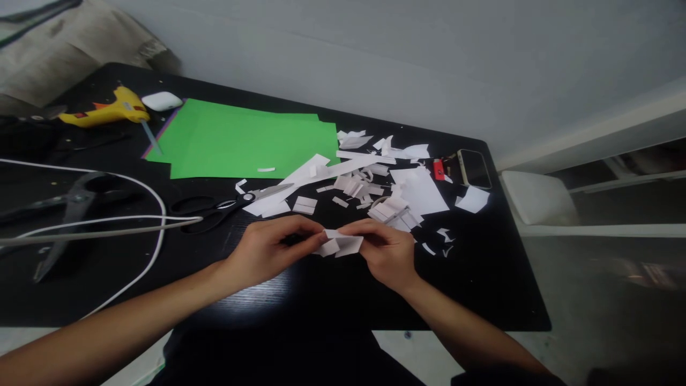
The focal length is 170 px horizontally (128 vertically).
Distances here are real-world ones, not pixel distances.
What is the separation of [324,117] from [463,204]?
1.422 feet

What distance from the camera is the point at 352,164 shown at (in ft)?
1.227

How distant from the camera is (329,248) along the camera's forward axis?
20.2cm

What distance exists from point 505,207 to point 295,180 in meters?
0.502

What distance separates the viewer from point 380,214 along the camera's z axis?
0.313 m

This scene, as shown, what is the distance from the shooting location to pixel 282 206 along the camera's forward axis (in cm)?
30.1

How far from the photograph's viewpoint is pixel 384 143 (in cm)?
40.4

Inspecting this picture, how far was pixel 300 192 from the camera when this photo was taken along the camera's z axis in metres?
0.327

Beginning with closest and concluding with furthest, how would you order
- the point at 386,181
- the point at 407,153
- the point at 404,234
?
the point at 404,234
the point at 386,181
the point at 407,153

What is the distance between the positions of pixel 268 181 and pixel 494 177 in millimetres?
576

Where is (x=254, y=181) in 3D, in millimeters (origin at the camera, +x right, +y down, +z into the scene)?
(-153, -27, 323)

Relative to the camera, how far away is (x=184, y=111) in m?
0.358

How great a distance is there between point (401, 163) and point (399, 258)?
303mm

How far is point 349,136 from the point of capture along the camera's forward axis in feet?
1.212

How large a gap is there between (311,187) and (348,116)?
10.87 inches

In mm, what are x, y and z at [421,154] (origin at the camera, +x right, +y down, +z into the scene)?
(216, -122, 427)

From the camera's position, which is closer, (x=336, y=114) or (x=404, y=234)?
(x=404, y=234)

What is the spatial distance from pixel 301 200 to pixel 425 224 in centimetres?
26.5

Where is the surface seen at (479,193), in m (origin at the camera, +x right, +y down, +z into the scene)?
(0.334, 0.006, 0.393)

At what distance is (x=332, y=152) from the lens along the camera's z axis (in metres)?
0.387

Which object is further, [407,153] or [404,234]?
[407,153]

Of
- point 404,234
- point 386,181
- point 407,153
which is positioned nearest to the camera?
point 404,234
